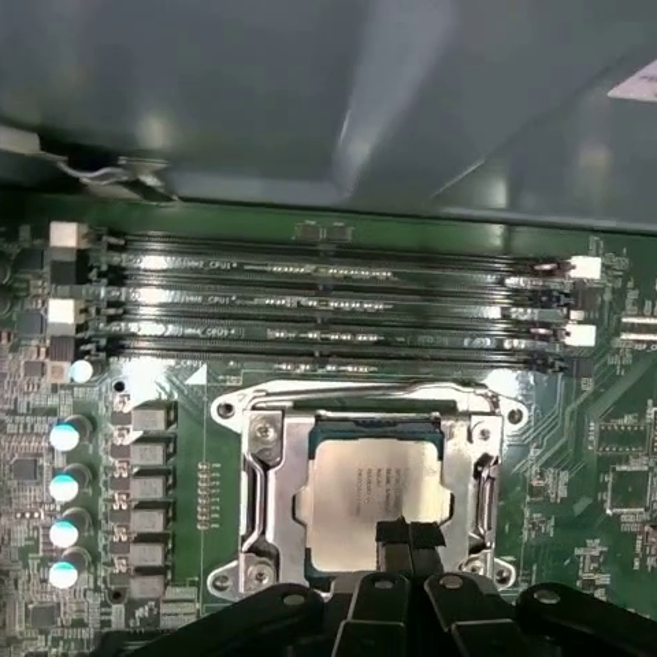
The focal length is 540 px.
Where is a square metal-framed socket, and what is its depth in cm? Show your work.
Position in the image: (342, 457)
Edges: (241, 490), (497, 490)
Size in pixels = 497 - 241 = 256 px
True size ≈ 8.3 cm
Distance from the camera = focal length × true size / size in pixels = 540 × 8.3 / 256 = 17.5 cm
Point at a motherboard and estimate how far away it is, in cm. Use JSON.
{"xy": [103, 325], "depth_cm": 15.5}
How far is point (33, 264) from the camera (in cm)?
16.0
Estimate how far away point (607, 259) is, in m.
0.18
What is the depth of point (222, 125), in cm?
10.7
